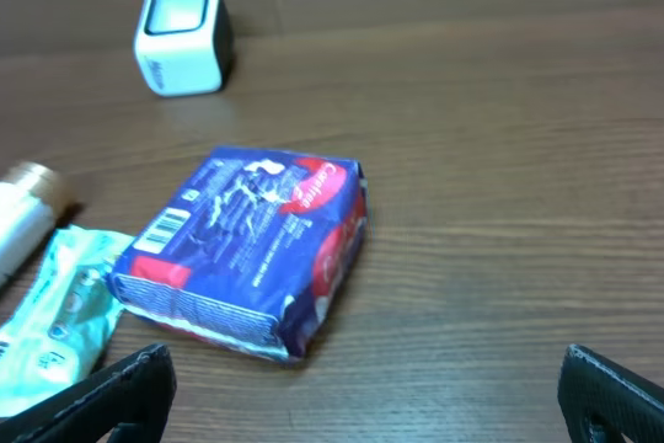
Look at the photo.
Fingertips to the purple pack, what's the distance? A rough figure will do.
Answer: 14 centimeters
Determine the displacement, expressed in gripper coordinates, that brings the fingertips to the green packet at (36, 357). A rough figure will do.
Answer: 18 centimeters to the left; 9 centimeters down; 9 centimeters forward
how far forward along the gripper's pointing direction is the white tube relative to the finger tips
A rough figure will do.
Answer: 20 centimeters
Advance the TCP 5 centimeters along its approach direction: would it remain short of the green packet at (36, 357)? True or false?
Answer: True
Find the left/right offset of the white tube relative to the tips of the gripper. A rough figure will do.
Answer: 26 centimeters to the left
